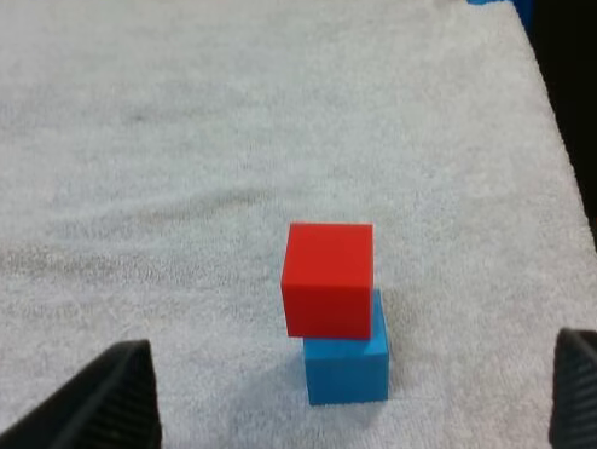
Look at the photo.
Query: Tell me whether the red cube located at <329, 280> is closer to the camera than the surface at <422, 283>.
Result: yes
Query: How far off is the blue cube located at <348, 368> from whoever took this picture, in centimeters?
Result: 32.8 centimeters.
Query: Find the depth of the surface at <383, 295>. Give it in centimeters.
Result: About 39.3 centimeters.
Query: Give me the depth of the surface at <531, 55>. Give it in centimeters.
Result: I'd say 54.9 centimeters.
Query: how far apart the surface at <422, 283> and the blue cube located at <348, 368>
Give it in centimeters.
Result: I'd say 8.8 centimeters.
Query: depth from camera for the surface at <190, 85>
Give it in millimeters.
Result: Approximately 546 millimeters.
